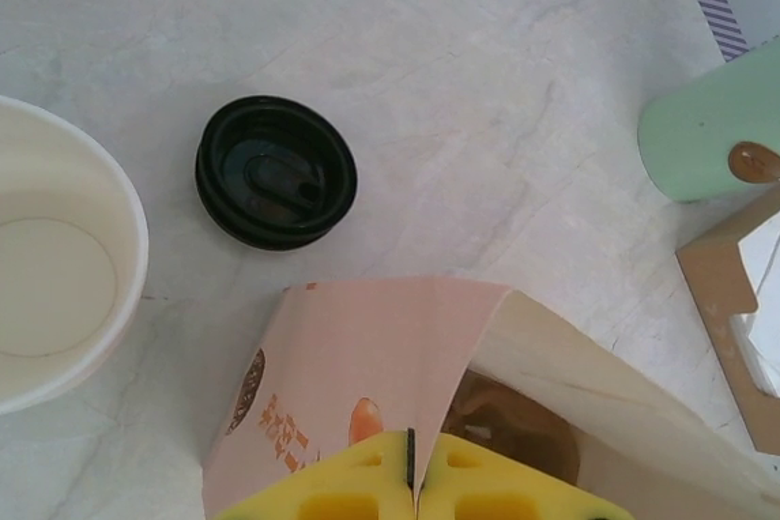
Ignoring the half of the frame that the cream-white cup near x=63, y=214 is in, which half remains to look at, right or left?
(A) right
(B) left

A

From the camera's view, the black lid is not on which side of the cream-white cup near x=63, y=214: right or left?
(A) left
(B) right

A

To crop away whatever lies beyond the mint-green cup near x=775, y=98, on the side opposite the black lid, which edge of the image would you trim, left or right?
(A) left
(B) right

B

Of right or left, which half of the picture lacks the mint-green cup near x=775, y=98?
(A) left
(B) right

A

